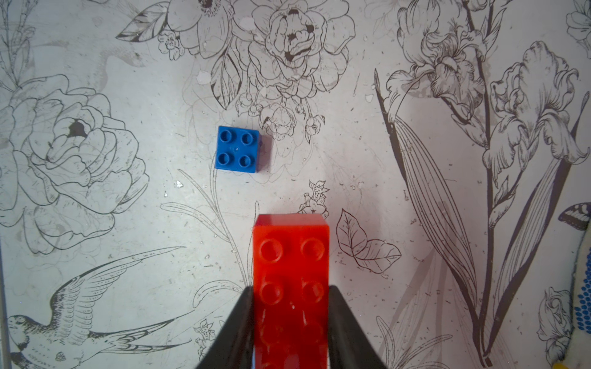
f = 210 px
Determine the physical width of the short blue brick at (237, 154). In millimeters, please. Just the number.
32
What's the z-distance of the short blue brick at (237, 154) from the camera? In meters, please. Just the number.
0.161
